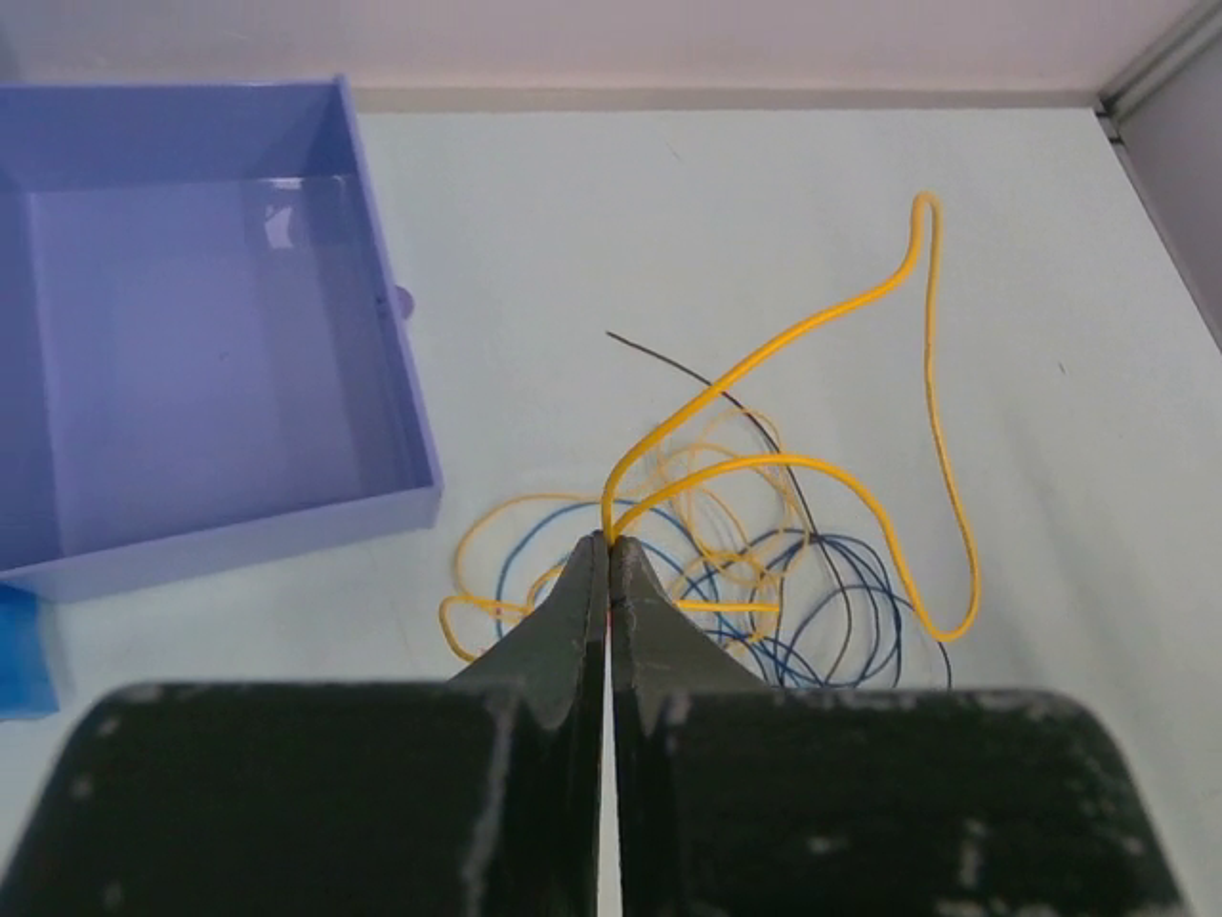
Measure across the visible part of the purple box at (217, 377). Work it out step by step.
True size ≈ 23.3 cm
Endpoints: (212, 87), (221, 568)
Size in pixels = sqrt((221 - 212)^2 + (568 - 87)^2) = 481 px
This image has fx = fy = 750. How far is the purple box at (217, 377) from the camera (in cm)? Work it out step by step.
Depth = focal length * true size / size in pixels = 750 * 23.3 / 481 = 36.3 cm
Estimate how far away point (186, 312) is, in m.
0.383
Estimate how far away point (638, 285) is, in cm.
46.9
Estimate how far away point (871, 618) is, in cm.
43.5
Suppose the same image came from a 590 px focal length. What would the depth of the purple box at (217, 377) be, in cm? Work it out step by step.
Depth = focal length * true size / size in pixels = 590 * 23.3 / 481 = 28.6 cm
